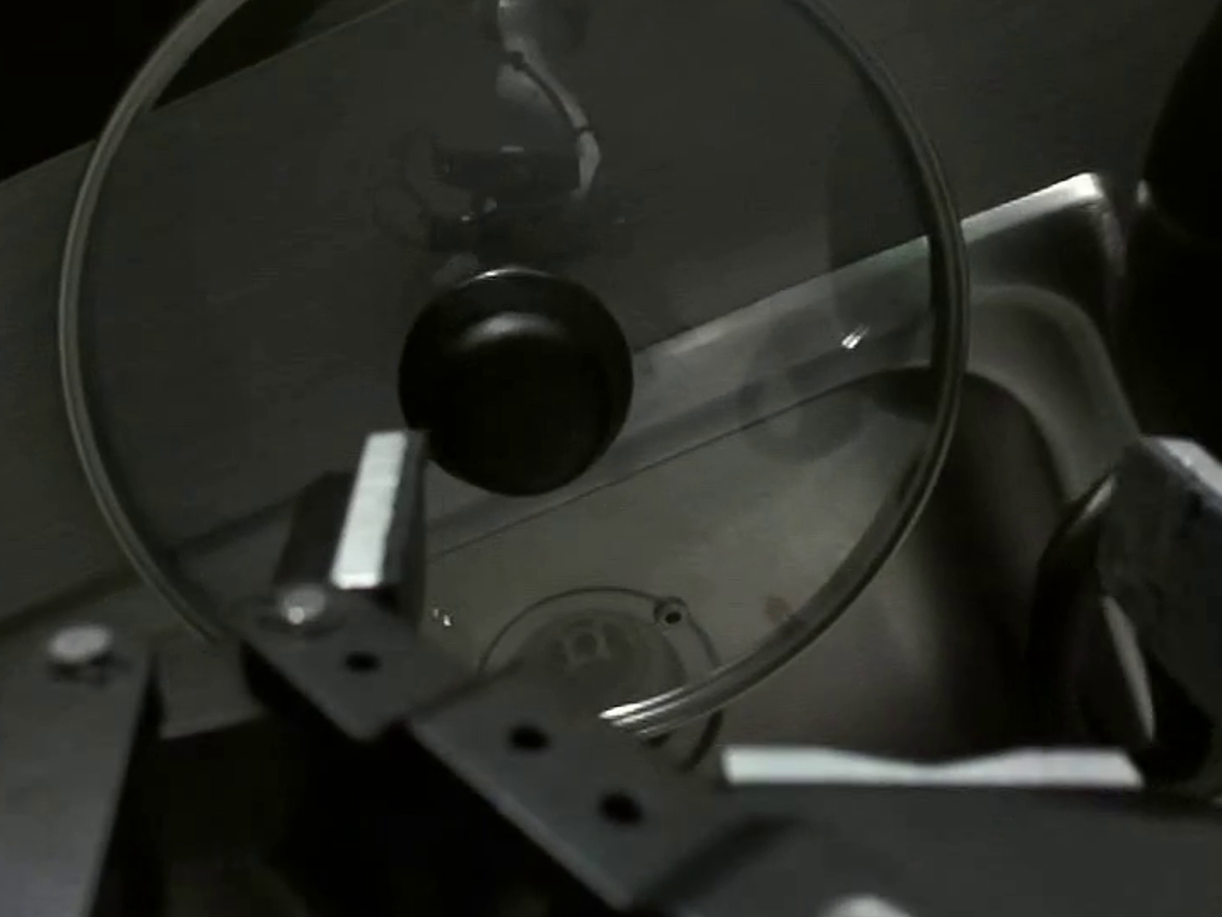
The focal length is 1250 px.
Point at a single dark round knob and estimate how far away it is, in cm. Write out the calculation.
Position in the image: (516, 386)
Opposite edges: (400, 382), (634, 382)
Size in pixels = 634 - 400 = 234 px
Actual size ≈ 5.5 cm
Depth = focal length · actual size / size in pixels = 1250 · 5.5 / 234 = 29.4 cm
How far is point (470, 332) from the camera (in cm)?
29.2
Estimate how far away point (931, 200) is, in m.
0.350
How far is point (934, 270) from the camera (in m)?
0.358
